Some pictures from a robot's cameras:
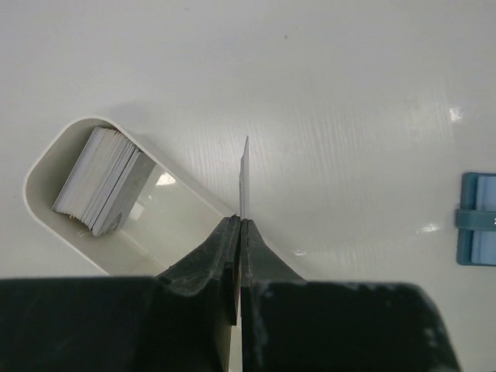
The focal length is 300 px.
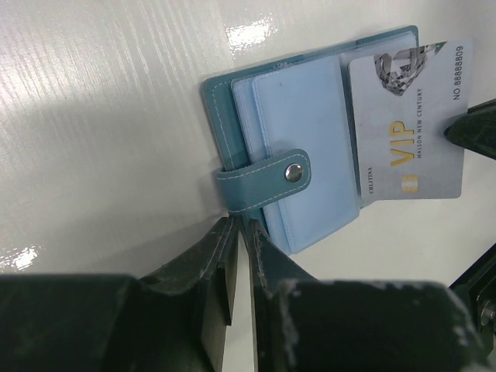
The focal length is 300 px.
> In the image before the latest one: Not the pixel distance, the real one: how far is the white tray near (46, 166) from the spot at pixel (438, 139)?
It's about 0.388 m.
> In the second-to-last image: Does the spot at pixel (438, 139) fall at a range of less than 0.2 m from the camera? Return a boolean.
False
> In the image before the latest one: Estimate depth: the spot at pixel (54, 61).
The camera is 0.326 m from the spot at pixel (54, 61).
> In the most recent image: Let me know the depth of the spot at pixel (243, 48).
Maybe 0.144 m.
